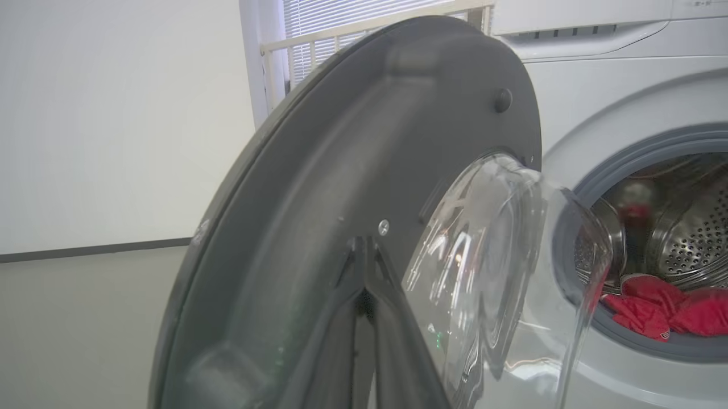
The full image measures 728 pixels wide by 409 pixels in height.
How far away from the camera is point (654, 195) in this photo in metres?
0.600

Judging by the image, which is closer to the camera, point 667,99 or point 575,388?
point 667,99

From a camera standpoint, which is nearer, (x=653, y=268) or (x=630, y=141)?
(x=630, y=141)

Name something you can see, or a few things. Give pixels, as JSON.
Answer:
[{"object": "white wall", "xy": [113, 113]}]

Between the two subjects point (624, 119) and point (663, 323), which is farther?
point (663, 323)

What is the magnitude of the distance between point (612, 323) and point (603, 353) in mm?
60

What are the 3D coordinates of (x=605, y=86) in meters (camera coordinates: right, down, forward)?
(0.302, -0.168, 0.334)

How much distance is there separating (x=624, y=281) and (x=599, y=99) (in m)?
0.411

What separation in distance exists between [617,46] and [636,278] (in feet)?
1.490

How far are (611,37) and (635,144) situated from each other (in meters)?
0.137

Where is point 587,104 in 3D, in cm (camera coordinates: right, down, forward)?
(28.9, -15.0, 35.0)

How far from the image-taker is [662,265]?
61.9cm

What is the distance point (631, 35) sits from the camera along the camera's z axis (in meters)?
0.310

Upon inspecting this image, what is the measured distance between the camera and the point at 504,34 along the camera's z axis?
1.256ft

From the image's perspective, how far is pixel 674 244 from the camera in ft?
1.963

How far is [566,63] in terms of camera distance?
35.0cm

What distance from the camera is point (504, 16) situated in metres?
0.373

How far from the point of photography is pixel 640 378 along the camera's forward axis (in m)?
0.418
